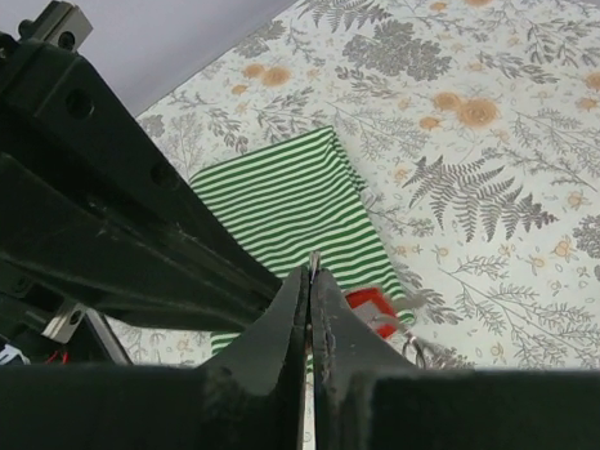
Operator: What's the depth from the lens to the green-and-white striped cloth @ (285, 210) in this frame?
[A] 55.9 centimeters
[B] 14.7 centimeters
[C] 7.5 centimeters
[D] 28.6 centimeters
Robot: [A] 55.9 centimeters
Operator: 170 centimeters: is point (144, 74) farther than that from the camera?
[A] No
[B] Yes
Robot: [A] No
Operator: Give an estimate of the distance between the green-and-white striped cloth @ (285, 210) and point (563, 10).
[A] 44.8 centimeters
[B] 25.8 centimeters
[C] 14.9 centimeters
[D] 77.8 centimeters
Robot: [A] 44.8 centimeters
